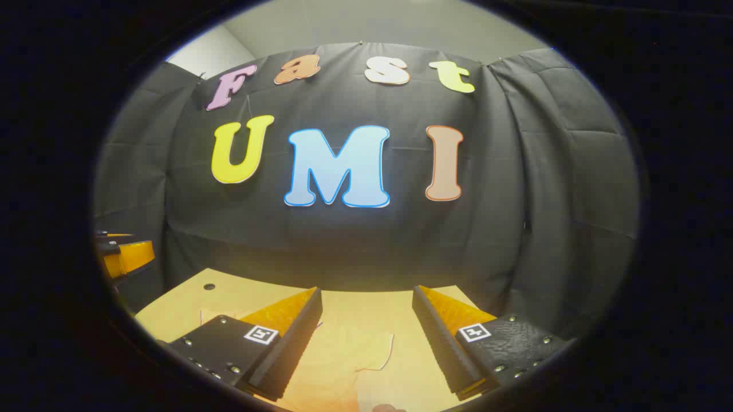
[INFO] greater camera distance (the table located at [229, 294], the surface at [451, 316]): table located at [229, 294]
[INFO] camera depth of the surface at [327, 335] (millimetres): 371
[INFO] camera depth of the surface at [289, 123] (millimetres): 600
